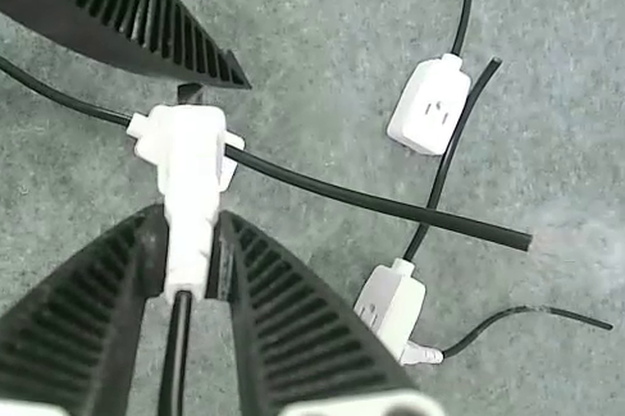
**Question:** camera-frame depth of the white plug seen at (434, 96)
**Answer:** Looks like 32 centimeters.

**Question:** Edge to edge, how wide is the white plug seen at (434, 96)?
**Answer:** Maybe 3 centimeters.

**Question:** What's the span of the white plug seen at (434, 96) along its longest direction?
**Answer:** Probably 6 centimeters.

